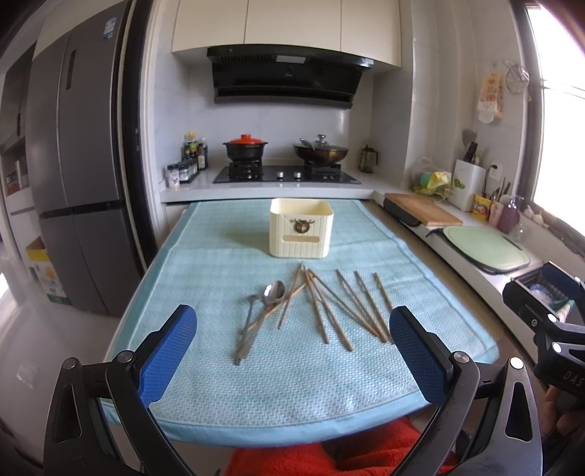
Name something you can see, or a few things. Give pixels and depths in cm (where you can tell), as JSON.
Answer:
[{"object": "grey fridge", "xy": [77, 162]}, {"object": "cream utensil holder", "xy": [302, 228], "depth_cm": 57.8}, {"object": "light blue mat", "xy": [293, 383], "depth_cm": 29.9}]

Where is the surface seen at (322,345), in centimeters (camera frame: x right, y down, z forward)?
(5.3, 18.6, 36.9)

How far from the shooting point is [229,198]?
995mm

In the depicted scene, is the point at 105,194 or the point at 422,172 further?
the point at 422,172

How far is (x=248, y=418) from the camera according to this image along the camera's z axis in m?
0.244

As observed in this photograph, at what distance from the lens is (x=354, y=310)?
1.478 feet

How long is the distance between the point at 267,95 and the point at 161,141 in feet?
2.293

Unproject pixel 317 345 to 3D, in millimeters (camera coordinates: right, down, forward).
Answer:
(44, 185, 366)

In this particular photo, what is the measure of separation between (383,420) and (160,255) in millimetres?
663

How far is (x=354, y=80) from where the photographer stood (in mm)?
1143

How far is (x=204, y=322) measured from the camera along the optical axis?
40.0cm

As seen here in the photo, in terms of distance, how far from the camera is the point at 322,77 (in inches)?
44.55

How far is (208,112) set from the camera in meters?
1.280

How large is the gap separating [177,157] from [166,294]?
38.66 inches

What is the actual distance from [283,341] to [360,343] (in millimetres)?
139

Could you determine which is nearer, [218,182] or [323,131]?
[218,182]

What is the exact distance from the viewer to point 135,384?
5.2 centimetres

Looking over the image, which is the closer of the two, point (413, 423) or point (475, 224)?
point (413, 423)
